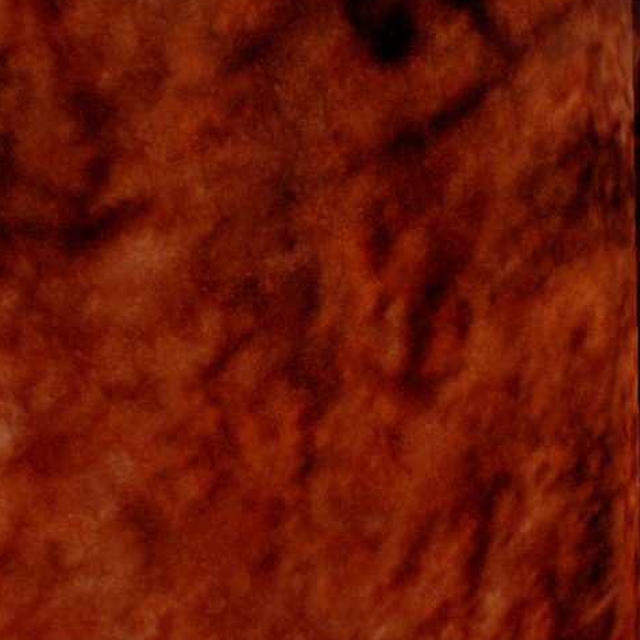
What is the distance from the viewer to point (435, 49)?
1.61 m

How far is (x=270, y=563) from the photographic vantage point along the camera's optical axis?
170 centimetres

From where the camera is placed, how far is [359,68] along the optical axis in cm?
152

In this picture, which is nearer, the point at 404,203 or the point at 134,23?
the point at 134,23

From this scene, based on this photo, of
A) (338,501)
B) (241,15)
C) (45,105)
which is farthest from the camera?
(338,501)

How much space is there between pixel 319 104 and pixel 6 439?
60.6 inches

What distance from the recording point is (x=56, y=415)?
138cm

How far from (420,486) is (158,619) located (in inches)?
44.8

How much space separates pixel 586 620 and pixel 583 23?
295 centimetres

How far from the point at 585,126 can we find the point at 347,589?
223cm

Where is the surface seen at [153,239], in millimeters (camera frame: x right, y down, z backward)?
(-548, -264, -1372)

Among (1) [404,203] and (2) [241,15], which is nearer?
(2) [241,15]

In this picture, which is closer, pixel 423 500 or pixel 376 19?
pixel 376 19

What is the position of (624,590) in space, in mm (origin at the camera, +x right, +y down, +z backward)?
(1663, 1483, -2535)

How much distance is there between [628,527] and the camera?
2534mm

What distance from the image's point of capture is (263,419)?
1.61m

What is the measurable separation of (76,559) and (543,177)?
2339 millimetres

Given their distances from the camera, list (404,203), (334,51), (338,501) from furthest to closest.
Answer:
(338,501)
(404,203)
(334,51)

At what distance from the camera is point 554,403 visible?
212 cm

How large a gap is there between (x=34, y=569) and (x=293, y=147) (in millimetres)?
1711

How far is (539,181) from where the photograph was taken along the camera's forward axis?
188 centimetres

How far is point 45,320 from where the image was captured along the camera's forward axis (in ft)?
4.35

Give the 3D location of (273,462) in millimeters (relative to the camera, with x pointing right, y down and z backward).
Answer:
(-182, 538, -1652)
